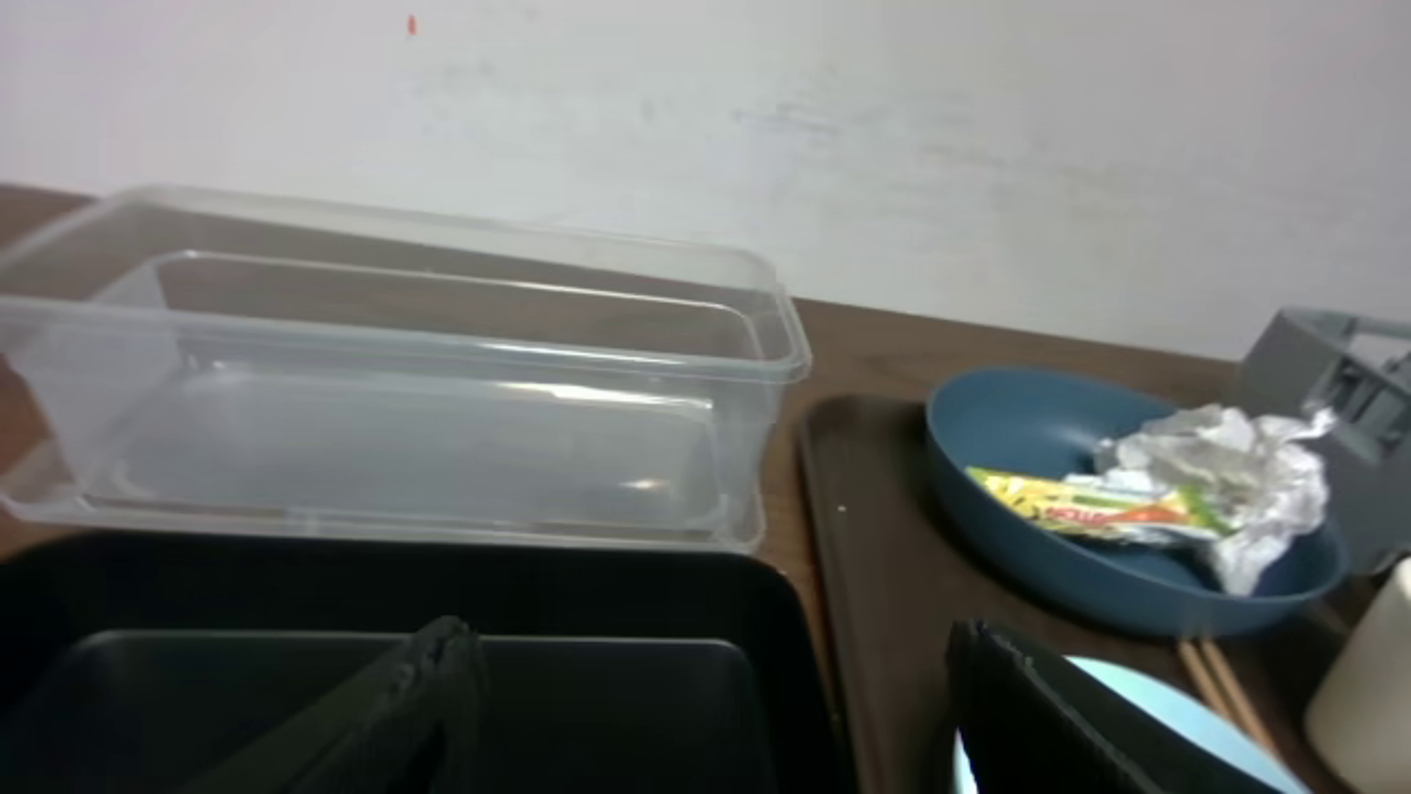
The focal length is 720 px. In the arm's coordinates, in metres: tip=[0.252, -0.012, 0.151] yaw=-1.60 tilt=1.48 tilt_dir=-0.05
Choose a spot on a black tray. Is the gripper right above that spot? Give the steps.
Black tray: at (677, 709)
Spot straight below the gripper: below the image
Gap right in the image ≈ 0.018 m
Gap up in the image ≈ 0.104 m
Image right, in the arm's axes = (cos(yaw), sin(yaw)) = (cos(-1.60), sin(-1.60)) = (-0.029, -1.000)
Image up, in the arm's axes = (-sin(yaw), cos(yaw)) = (1.000, -0.029)
Move = gap right × image right + gap up × image up = 0.018 × (-0.029, -1.000) + 0.104 × (1.000, -0.029) = (0.103, -0.021) m
New position = tip + move = (0.252, -0.012) + (0.103, -0.021) = (0.355, -0.033) m
Length of the move = √(0.103² + (-0.021)²) = 0.105 m
Lined up (within 0.02 m)? 0.105 ≥ 0.02, so no
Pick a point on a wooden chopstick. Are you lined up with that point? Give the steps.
Wooden chopstick: at (1207, 664)
Spot straight below the gripper: below the image
Gap right in the image ≈ 0.262 m
Gap up in the image ≈ 0.152 m
Image right, in the arm's axes = (cos(yaw), sin(yaw)) = (cos(-1.60), sin(-1.60)) = (-0.029, -1.000)
Image up, in the arm's axes = (-sin(yaw), cos(yaw)) = (1.000, -0.029)
Move = gap right × image right + gap up × image up = 0.262 × (-0.029, -1.000) + 0.152 × (1.000, -0.029) = (0.144, -0.266) m
New position = tip + move = (0.252, -0.012) + (0.144, -0.266) = (0.396, -0.278) m
Length of the move = √(0.144² + (-0.266)²) = 0.302 m
Lined up (within 0.02 m)? 0.302 ≥ 0.02, so no
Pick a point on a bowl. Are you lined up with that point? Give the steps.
Bowl: at (1017, 420)
Spot straight below the gripper: below the image
Gap right in the image ≈ 0.223 m
Gap up in the image ≈ 0.316 m
Image right, in the arm's axes = (cos(yaw), sin(yaw)) = (cos(-1.60), sin(-1.60)) = (-0.029, -1.000)
Image up, in the arm's axes = (-sin(yaw), cos(yaw)) = (1.000, -0.029)
Move = gap right × image right + gap up × image up = 0.223 × (-0.029, -1.000) + 0.316 × (1.000, -0.029) = (0.310, -0.232) m
New position = tip + move = (0.252, -0.012) + (0.310, -0.232) = (0.562, -0.244) m
Length of the move = √(0.310² + (-0.232)²) = 0.387 m
Lined up (within 0.02 m)? 0.387 ≥ 0.02, so no
